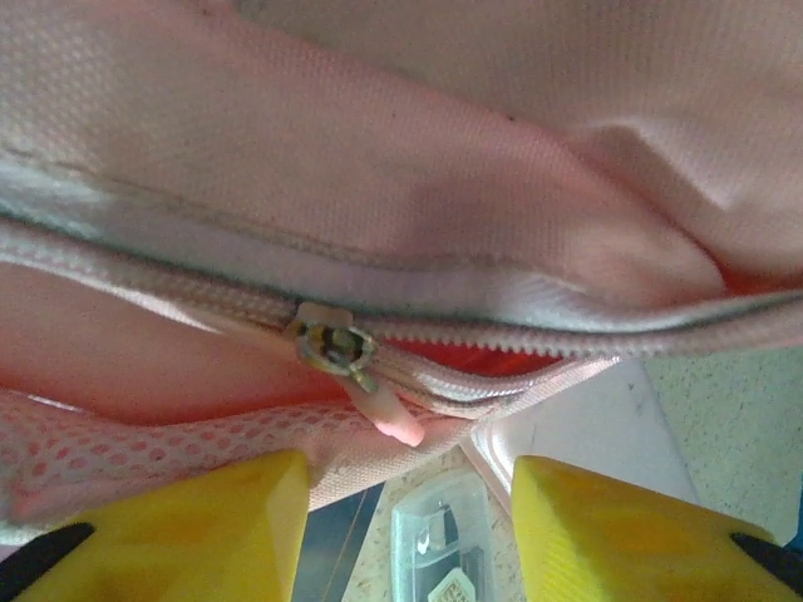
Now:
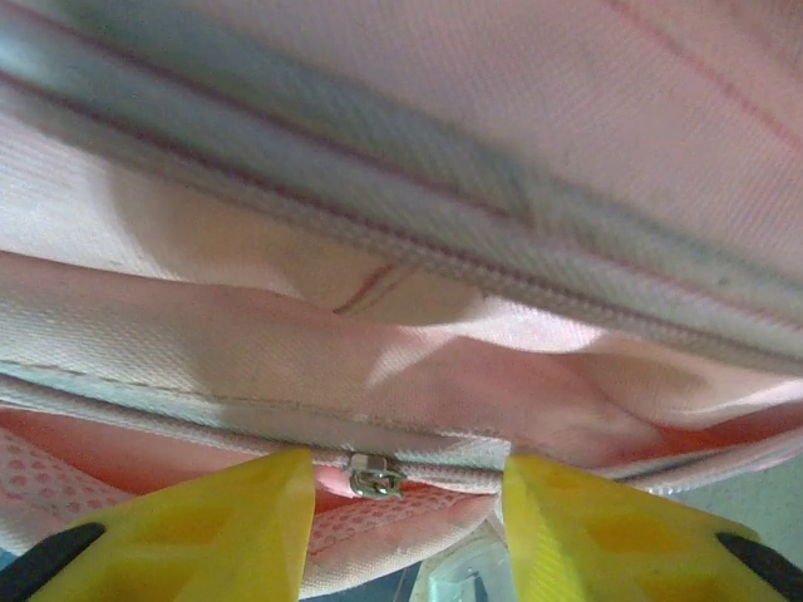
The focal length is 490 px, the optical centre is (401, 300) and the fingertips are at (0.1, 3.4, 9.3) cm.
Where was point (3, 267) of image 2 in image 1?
out of view
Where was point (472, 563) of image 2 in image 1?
[442, 495]
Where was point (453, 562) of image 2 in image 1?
[421, 494]
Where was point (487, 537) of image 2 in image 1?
[460, 467]
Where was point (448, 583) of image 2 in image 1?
[414, 517]
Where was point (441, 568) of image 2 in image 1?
[406, 500]
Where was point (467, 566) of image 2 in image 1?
[437, 498]
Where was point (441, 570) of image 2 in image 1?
[406, 502]
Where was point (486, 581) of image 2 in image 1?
[457, 515]
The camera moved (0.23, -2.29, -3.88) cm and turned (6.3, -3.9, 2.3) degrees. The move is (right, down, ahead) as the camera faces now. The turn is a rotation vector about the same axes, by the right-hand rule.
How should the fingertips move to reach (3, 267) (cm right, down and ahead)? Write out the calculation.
Same point in image 1: out of view, so can't triangulate
Depth ≈ 7.5 cm
Right of the camera = (x - centre x) × depth / focal length = (3 - 401) × 7.5 / 490 = -6.1 cm
Down from the camera = (y - centre y) × depth / focal length = (267 - 300) × 7.5 / 490 = -0.5 cm
Offset = (right, down, depth) - fingertips = (-6.1, -0.5, 7.5) - (0.1, 3.4, 9.3) = (-6.2, -3.9, -1.8) cm
Between the fingers? no
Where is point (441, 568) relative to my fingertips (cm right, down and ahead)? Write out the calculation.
Same point in image 1: (406, 500)
Lens distortion: small
Without the rotation = (406, 500) rotated by (-6.3, 3.9, -2.3) degrees = (450, 566)
Shift in x = 450 - 441 = 9 px, too small to triangulate
Depth ≈ 21.8 cm
Right of the camera ≈ 1.8 cm
Down from the camera ≈ 12.1 cm
Offset = (right, down, depth) - fingertips = (1.8, 12.1, 21.8) - (0.1, 3.4, 9.3) = (1.7, 8.7, 12.5) cm
Between the fingers? no
